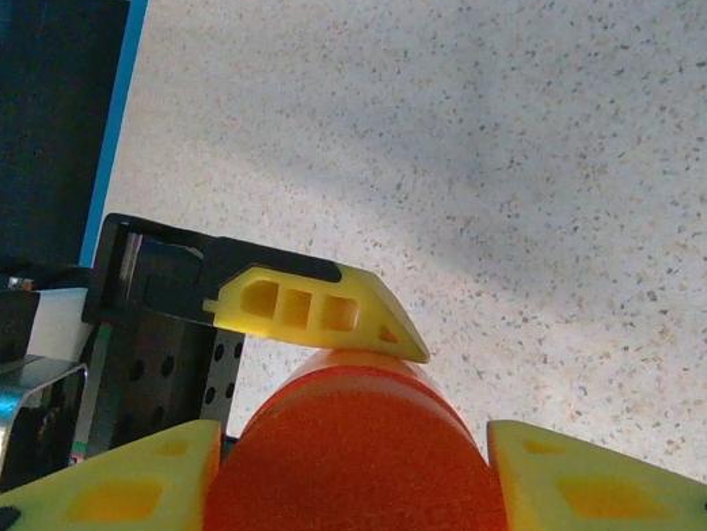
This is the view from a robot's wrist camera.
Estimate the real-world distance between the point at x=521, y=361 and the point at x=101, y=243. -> 19.9 centimeters.
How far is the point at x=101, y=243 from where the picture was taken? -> 16.0 centimeters.
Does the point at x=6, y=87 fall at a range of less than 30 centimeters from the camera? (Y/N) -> N.
